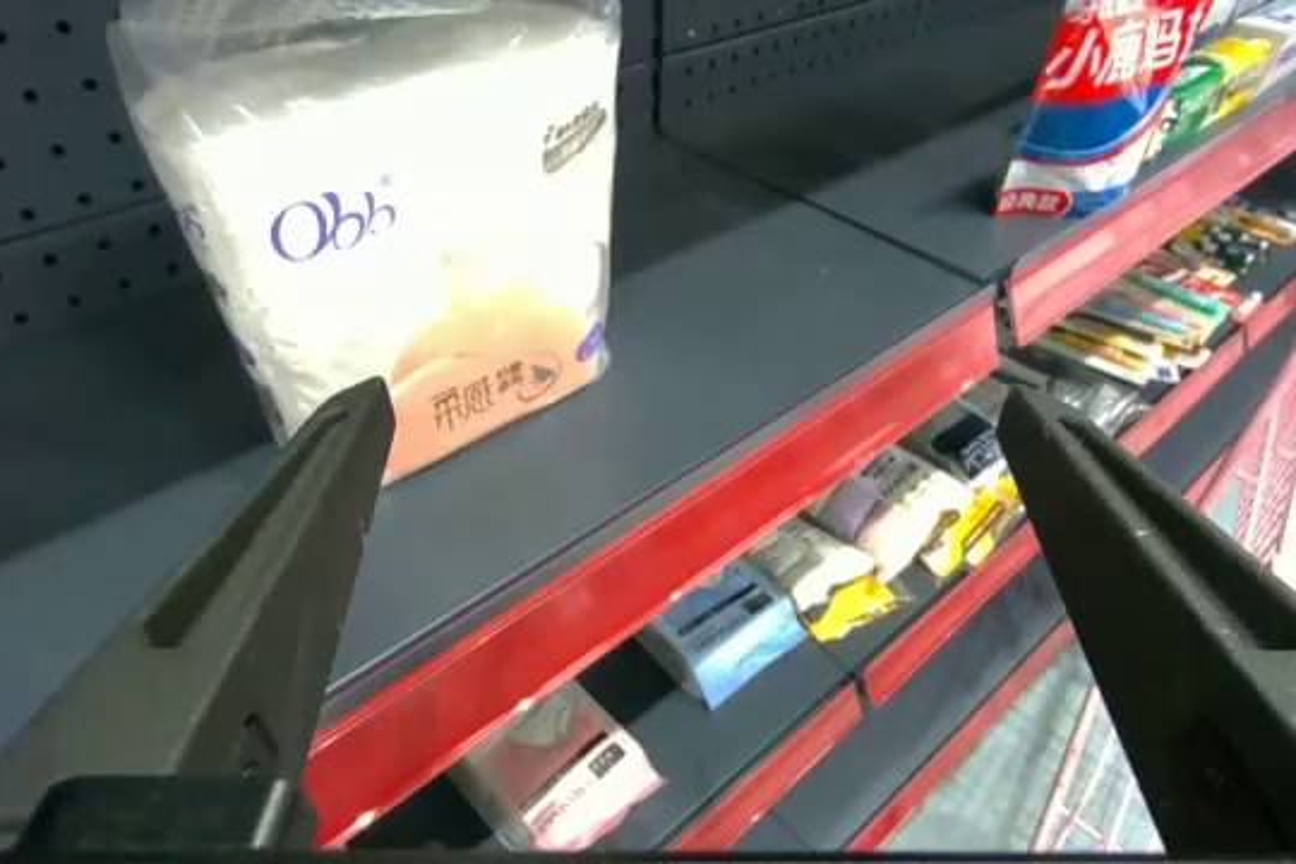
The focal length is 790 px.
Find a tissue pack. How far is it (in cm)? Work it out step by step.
Location: (394, 229)
Opposite edges: (186, 240), (610, 240)
Size in pixels = 610 - 186 = 424 px
Real size ≈ 16.0 cm
Depth = focal length · real size / size in pixels = 790 · 16.0 / 424 = 29.8 cm
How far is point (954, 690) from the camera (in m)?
1.141
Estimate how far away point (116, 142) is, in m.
0.424
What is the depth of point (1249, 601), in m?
0.086
